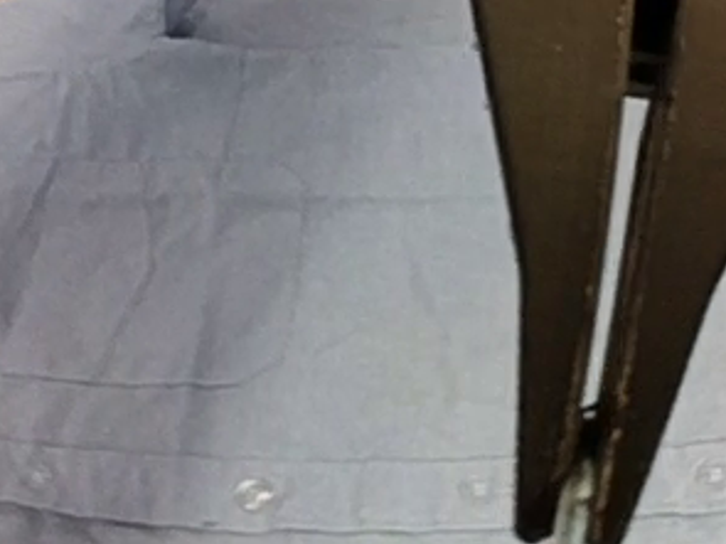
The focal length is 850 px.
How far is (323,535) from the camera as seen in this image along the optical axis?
303 millimetres

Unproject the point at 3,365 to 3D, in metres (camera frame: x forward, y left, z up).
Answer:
(0.346, 0.157, -0.042)

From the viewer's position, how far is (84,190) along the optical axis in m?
0.389

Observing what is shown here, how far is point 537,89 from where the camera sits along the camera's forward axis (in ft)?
0.285

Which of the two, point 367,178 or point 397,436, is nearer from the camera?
point 397,436

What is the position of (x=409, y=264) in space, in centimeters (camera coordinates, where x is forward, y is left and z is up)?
(36.1, -2.0, 0.3)

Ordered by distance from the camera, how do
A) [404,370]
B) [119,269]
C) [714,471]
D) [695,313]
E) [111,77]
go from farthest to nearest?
1. [111,77]
2. [119,269]
3. [404,370]
4. [714,471]
5. [695,313]

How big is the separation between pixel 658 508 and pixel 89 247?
0.267m

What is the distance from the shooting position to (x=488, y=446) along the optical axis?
31.7 centimetres

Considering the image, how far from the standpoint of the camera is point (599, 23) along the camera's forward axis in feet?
0.276

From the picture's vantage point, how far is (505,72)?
87 mm

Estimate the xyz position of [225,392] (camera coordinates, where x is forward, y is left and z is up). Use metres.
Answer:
(0.336, 0.056, -0.049)

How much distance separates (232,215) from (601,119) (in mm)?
307

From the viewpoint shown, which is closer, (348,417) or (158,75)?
(348,417)

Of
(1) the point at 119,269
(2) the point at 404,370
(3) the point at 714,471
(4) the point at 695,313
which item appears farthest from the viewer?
(1) the point at 119,269

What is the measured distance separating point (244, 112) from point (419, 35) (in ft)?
0.332

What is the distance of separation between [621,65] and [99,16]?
38.6 cm

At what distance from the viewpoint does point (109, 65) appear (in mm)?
412

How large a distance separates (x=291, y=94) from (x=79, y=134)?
0.355 feet

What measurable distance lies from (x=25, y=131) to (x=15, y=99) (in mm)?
20

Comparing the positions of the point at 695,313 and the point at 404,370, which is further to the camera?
the point at 404,370

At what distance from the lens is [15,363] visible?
34.6 centimetres

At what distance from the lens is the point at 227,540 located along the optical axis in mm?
303
